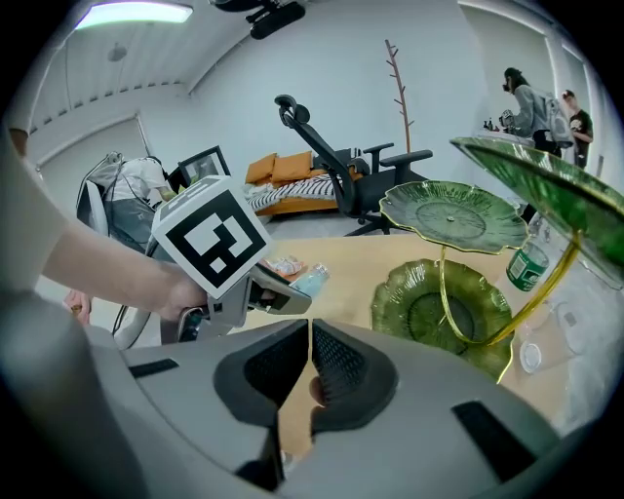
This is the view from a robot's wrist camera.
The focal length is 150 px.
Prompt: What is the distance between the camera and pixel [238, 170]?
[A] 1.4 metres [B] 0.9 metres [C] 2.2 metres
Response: C

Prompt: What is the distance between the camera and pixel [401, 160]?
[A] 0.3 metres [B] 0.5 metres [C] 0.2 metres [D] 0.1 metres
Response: B

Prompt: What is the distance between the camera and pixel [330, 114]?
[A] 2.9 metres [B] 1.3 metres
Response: B

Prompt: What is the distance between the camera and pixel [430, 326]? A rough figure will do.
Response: 0.2 metres

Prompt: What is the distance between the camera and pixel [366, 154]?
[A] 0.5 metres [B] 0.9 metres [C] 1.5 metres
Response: C

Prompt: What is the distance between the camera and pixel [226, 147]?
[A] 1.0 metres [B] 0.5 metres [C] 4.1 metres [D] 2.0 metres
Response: D

